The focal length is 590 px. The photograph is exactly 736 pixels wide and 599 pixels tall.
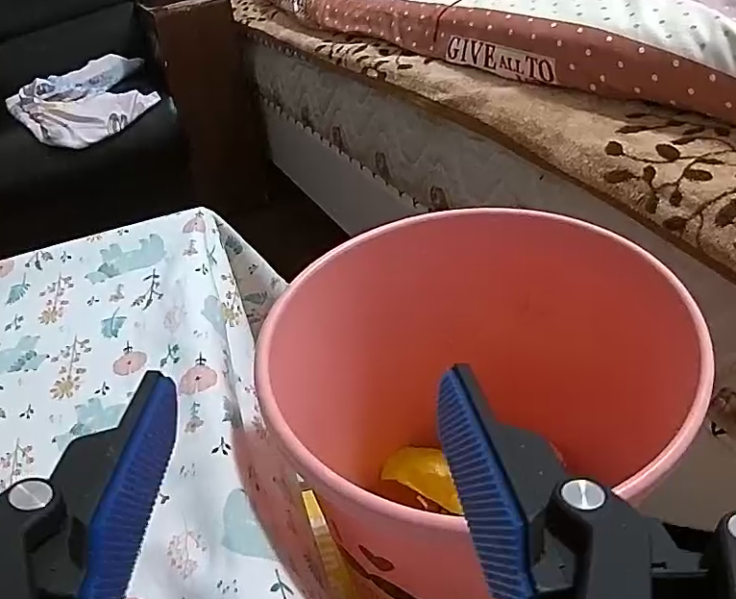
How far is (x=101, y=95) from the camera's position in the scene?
1215 millimetres

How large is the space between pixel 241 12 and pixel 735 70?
1191mm

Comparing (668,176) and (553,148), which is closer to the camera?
(668,176)

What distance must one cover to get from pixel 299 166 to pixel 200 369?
3.275ft

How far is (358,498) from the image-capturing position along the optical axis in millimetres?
210

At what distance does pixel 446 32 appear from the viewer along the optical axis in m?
0.703

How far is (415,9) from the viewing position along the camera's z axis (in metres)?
0.767

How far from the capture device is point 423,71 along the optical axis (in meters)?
0.717

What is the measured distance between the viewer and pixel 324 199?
1.201m

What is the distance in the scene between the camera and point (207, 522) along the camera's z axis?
0.241 meters

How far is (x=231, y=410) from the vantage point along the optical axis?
0.977ft

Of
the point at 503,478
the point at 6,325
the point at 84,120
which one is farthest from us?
the point at 84,120

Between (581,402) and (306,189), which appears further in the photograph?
(306,189)

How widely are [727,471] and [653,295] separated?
0.290 meters

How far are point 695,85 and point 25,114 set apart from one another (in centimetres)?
133.6

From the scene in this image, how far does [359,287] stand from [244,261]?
0.201 m

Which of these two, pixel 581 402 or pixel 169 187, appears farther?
pixel 169 187

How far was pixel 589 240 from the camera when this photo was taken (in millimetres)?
334

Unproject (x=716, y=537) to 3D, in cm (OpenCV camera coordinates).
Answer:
(5.4, 3.8, 7.5)

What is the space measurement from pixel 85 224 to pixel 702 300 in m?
1.251

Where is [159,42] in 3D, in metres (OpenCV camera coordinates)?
(-0.451, -0.555, 1.146)

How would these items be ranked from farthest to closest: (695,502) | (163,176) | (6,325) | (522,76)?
(163,176), (522,76), (695,502), (6,325)

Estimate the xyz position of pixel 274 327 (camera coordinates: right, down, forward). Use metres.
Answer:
(-0.047, 0.014, 0.296)
